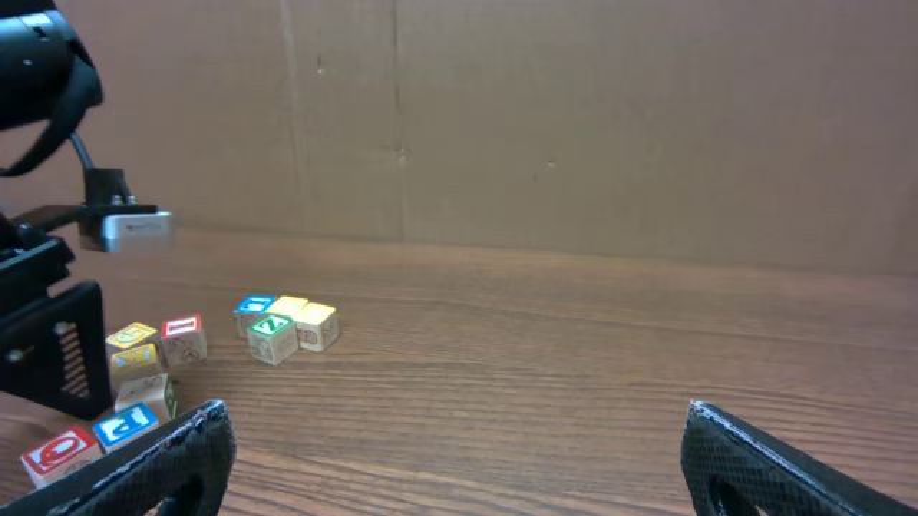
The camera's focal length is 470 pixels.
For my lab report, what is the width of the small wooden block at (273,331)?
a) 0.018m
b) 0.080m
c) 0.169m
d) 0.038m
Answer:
d) 0.038m
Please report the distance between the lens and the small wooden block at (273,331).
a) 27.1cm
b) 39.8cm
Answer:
b) 39.8cm
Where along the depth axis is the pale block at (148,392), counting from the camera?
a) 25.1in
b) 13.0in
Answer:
b) 13.0in
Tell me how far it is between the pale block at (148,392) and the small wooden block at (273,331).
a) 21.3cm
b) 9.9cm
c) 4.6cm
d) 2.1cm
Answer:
b) 9.9cm
